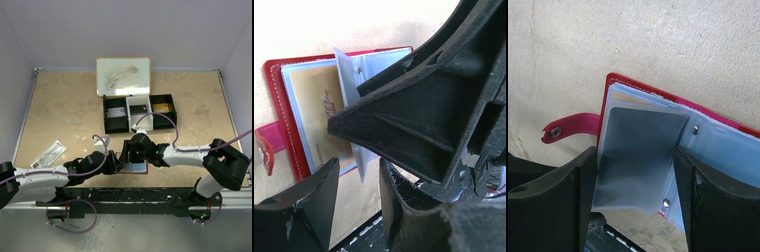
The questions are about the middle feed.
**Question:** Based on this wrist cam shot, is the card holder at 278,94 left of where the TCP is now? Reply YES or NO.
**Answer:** YES

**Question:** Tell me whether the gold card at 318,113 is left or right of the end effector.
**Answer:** left

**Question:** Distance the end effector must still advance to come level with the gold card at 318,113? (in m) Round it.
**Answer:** 0.04

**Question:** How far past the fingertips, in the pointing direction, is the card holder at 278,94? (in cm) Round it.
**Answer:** 3

